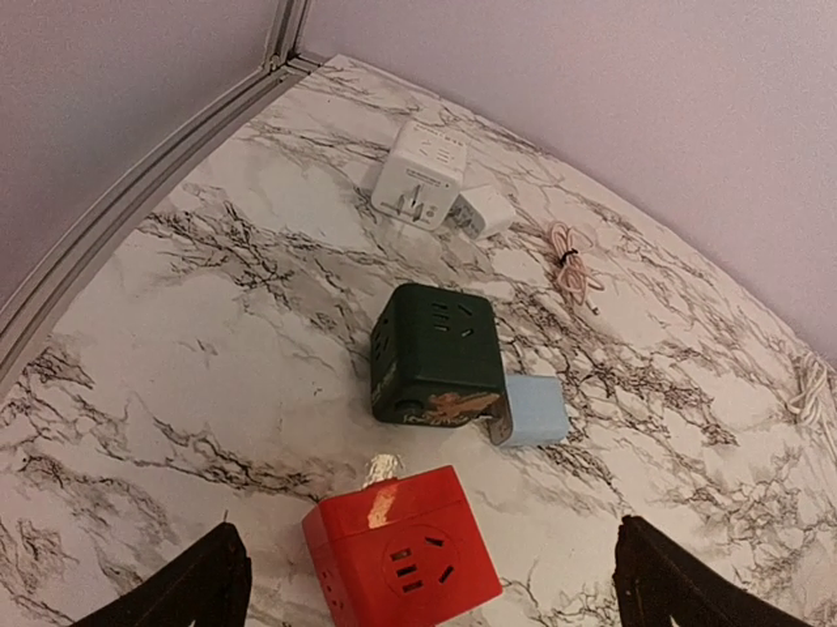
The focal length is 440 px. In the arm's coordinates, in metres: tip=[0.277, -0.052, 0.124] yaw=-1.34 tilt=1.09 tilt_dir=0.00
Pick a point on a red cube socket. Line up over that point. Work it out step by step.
Red cube socket: pixel (396, 547)
Spot straight below the gripper: (363, 566)
Gap right in the picture ≈ 0.012 m
Gap up in the picture ≈ 0.007 m
Picture right, in the arm's axes = (cos(yaw), sin(yaw)) = (cos(-1.34), sin(-1.34)) = (0.229, -0.973)
Picture up, in the arm's axes = (-sin(yaw), cos(yaw)) = (0.973, 0.229)
Move = gap right × picture right + gap up × picture up = 0.012 × (0.229, -0.973) + 0.007 × (0.973, 0.229) = (0.010, -0.010) m
Goal = tip + move = (0.277, -0.052) + (0.010, -0.010) = (0.287, -0.062) m
Distance to move = √(0.010² + (-0.010)²) = 0.014 m
Lined up to begin with (within 0.02 m)? 0.014 < 0.02, so yes
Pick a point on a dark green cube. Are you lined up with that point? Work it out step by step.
Dark green cube: pixel (437, 365)
Spot straight below the gripper: (363, 566)
Gap right in the picture ≈ 0.032 m
Gap up in the picture ≈ 0.091 m
Picture right, in the arm's axes = (cos(yaw), sin(yaw)) = (cos(-1.34), sin(-1.34)) = (0.229, -0.973)
Picture up, in the arm's axes = (-sin(yaw), cos(yaw)) = (0.973, 0.229)
Move = gap right × picture right + gap up × picture up = 0.032 × (0.229, -0.973) + 0.091 × (0.973, 0.229) = (0.096, -0.010) m
Goal = tip + move = (0.277, -0.052) + (0.096, -0.010) = (0.373, -0.062) m
Distance to move = √(0.096² + (-0.010)²) = 0.097 m
Lined up (within 0.02 m)? 0.097 ≥ 0.02, so no
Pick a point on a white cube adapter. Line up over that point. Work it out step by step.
White cube adapter: pixel (530, 418)
Spot straight below the gripper: (363, 566)
Gap right in the picture ≈ 0.102 m
Gap up in the picture ≈ 0.085 m
Picture right, in the arm's axes = (cos(yaw), sin(yaw)) = (cos(-1.34), sin(-1.34)) = (0.229, -0.973)
Picture up, in the arm's axes = (-sin(yaw), cos(yaw)) = (0.973, 0.229)
Move = gap right × picture right + gap up × picture up = 0.102 × (0.229, -0.973) + 0.085 × (0.973, 0.229) = (0.106, -0.080) m
Goal = tip + move = (0.277, -0.052) + (0.106, -0.080) = (0.383, -0.132) m
Distance to move = √(0.106² + (-0.080)²) = 0.133 m
Lined up to begin with (within 0.02 m)? 0.133 ≥ 0.02, so no
